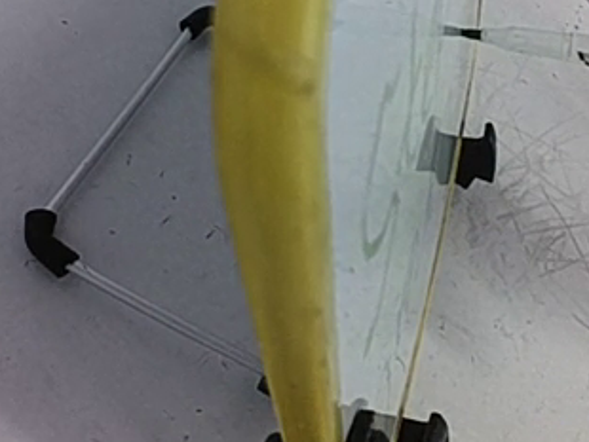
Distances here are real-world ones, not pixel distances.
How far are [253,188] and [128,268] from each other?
200mm

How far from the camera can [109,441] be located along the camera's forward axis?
20.2cm

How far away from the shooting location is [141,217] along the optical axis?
248 mm

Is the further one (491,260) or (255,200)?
(491,260)

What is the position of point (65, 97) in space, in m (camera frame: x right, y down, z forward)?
(-0.097, -0.050, 0.257)

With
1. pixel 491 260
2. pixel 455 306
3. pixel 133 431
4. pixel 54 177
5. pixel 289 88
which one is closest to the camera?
pixel 289 88

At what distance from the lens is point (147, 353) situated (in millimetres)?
223

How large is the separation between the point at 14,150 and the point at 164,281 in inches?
3.04

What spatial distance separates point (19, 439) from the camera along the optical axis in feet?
0.622

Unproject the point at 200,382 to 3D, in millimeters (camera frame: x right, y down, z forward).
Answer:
(-34, 58, 227)

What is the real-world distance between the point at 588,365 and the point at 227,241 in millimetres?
202

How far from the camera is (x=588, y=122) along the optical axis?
43.4cm

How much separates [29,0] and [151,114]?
0.271 feet

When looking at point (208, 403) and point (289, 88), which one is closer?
point (289, 88)

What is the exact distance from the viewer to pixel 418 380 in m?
0.267

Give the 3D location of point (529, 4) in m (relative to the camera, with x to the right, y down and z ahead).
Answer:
(0.193, -0.175, 0.486)

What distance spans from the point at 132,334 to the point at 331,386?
17.2 cm

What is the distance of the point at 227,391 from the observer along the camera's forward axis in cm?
22.9

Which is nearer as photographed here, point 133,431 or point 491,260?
point 133,431

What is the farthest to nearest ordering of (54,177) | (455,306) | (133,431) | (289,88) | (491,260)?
(491,260) > (455,306) > (54,177) > (133,431) > (289,88)

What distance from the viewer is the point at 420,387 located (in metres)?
0.266

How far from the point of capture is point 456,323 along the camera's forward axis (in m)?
0.291

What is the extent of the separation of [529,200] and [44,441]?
28.4cm
